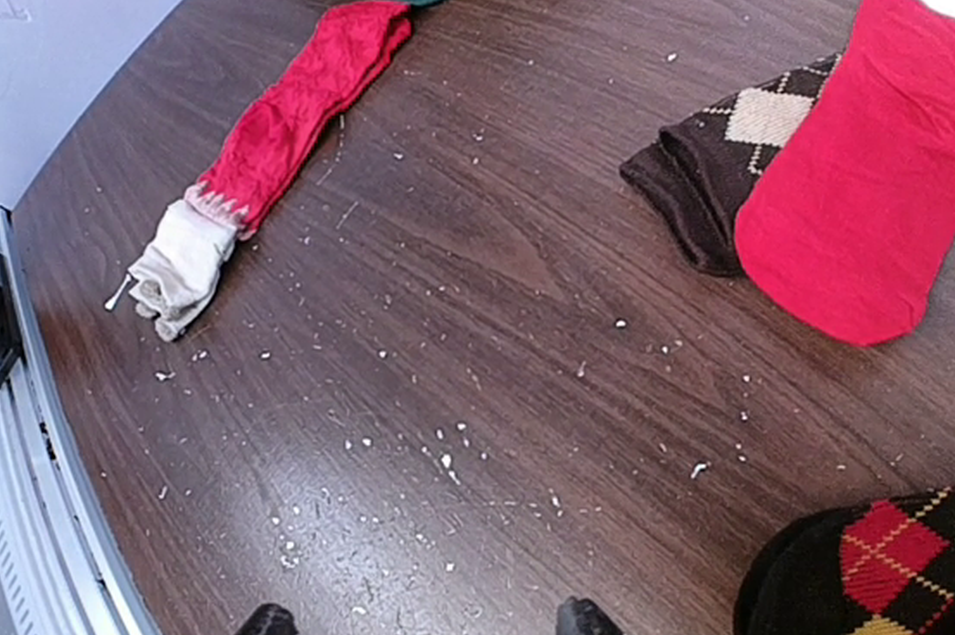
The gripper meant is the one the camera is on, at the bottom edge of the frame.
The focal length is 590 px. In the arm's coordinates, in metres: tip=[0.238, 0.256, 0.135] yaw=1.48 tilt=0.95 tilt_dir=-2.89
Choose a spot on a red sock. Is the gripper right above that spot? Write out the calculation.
Red sock: at (850, 220)
Where the gripper would land: (570, 603)
Offset right in the picture ≈ 0.135 m
Offset up in the picture ≈ 0.120 m
Picture right, in the arm's axes = (cos(yaw), sin(yaw)) = (cos(1.48), sin(1.48)) = (0.091, 0.996)
Picture up, in the arm's axes = (-sin(yaw), cos(yaw)) = (-0.996, 0.091)
Move = offset right × picture right + offset up × picture up = 0.135 × (0.091, 0.996) + 0.120 × (-0.996, 0.091) = (-0.107, 0.145) m
New position = tip + move = (0.238, 0.256) + (-0.107, 0.145) = (0.131, 0.401) m
Distance to move = √((-0.107)² + 0.145²) = 0.180 m
Lined up (within 0.02 m)? 0.180 ≥ 0.02, so no
